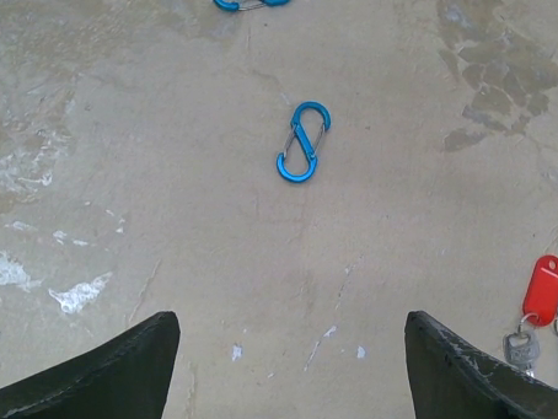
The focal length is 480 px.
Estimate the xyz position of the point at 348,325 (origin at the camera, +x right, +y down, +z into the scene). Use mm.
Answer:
(40, 67, 272)

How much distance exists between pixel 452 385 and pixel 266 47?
0.821ft

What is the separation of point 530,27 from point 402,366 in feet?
0.844

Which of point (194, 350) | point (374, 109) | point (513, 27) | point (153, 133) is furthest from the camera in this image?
point (513, 27)

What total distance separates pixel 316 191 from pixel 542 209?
15.7 cm

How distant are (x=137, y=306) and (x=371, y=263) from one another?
13.4cm

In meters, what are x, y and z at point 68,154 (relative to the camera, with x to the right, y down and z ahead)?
(-0.113, -0.029, 0.268)

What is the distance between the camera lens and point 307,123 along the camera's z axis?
0.963ft

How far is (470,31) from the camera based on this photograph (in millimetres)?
328

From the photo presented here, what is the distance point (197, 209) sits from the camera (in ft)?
0.894

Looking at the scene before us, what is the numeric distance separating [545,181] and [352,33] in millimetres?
163

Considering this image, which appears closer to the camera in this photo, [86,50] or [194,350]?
[194,350]

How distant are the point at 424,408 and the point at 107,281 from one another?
0.191 m

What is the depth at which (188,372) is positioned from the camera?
9.98 inches

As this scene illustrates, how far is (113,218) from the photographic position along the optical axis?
26.5 cm

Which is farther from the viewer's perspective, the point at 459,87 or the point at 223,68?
the point at 459,87

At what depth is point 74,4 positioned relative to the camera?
286 millimetres

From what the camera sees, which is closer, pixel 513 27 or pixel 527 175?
pixel 527 175

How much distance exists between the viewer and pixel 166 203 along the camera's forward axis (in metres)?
0.271

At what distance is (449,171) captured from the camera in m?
0.303

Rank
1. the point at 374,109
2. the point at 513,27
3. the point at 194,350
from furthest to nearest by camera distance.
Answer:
the point at 513,27
the point at 374,109
the point at 194,350

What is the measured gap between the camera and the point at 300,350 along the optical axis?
0.265 metres

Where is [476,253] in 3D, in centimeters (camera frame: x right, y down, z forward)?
(12.6, 2.8, 29.5)
